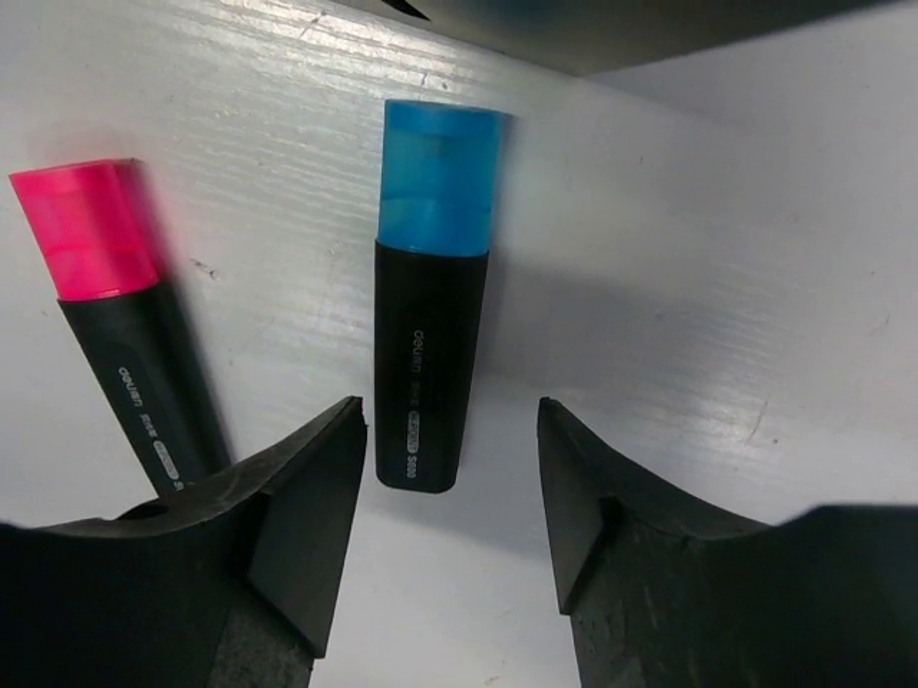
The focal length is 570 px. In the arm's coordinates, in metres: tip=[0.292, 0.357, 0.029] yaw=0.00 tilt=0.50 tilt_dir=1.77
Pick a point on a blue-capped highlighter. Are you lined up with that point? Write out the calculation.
Blue-capped highlighter: at (441, 149)
Going straight down, the gripper lands at: (449, 412)
Gap right in the image ≈ 0.000 m
Gap up in the image ≈ 0.066 m
Image right, in the arm's axes = (cos(yaw), sin(yaw)) = (cos(0.00), sin(0.00)) = (1.000, 0.000)
Image up, in the arm's axes = (-sin(yaw), cos(yaw)) = (0.000, 1.000)
Move = gap right × image right + gap up × image up = 0.000 × (1.000, 0.000) + 0.066 × (0.000, 1.000) = (0.000, 0.066) m
Target = tip + move = (0.292, 0.357) + (0.000, 0.066) = (0.292, 0.423) m
Distance to move = √(0.000² + 0.066²) = 0.066 m
Lined up (within 0.02 m)? 0.066 ≥ 0.02, so no
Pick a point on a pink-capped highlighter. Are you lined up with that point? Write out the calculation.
Pink-capped highlighter: at (91, 218)
Going straight down, the gripper lands at: (449, 412)
Gap right in the image ≈ -0.086 m
Gap up in the image ≈ 0.051 m
Image right, in the arm's axes = (cos(yaw), sin(yaw)) = (cos(0.00), sin(0.00)) = (1.000, 0.000)
Image up, in the arm's axes = (-sin(yaw), cos(yaw)) = (0.000, 1.000)
Move = gap right × image right + gap up × image up = -0.086 × (1.000, 0.000) + 0.051 × (0.000, 1.000) = (-0.086, 0.051) m
Target = tip + move = (0.292, 0.357) + (-0.086, 0.051) = (0.206, 0.408) m
Distance to move = √((-0.086)² + 0.051²) = 0.100 m
Lined up (within 0.02 m)? 0.100 ≥ 0.02, so no
